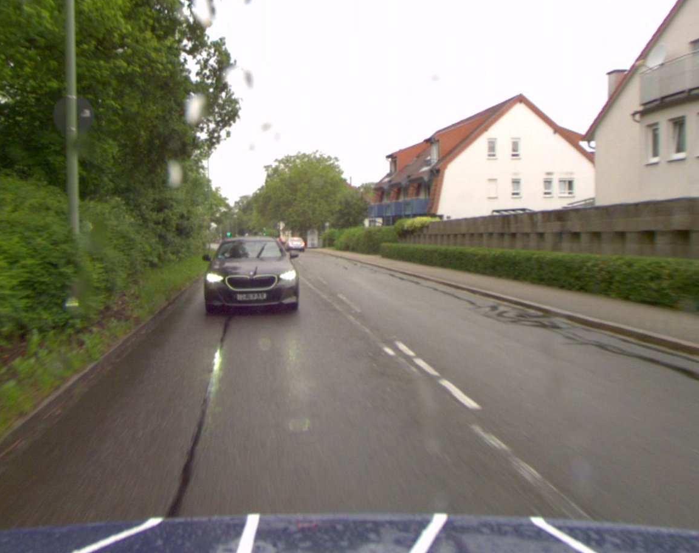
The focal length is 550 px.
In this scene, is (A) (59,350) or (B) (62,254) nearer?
(A) (59,350)

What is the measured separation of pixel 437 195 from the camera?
40557mm

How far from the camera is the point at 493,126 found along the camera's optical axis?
40.9 metres

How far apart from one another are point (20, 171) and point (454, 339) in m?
9.58

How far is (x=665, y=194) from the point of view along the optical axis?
20.6 metres

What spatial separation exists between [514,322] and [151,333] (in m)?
6.67

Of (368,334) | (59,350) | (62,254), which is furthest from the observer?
(368,334)

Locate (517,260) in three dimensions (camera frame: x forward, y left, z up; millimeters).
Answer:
(17243, -4673, 521)

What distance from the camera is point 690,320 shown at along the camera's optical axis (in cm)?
1068

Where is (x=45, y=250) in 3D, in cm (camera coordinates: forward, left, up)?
(724, 434, 34)

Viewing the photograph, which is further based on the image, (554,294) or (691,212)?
(554,294)

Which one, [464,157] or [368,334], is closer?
[368,334]

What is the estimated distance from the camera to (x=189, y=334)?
906 centimetres

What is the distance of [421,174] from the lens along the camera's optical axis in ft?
140

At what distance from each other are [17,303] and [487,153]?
38.2 metres

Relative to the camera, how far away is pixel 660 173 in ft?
68.0

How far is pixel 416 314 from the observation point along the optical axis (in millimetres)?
11501

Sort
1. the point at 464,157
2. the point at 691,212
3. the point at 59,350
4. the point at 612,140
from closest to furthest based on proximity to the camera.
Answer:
the point at 59,350 → the point at 691,212 → the point at 612,140 → the point at 464,157

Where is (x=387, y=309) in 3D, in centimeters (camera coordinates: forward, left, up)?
(1197, -67, -67)

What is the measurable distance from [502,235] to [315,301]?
9.94 metres

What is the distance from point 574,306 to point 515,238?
7683 mm

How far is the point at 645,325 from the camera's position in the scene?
1016 centimetres

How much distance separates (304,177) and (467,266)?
5871cm
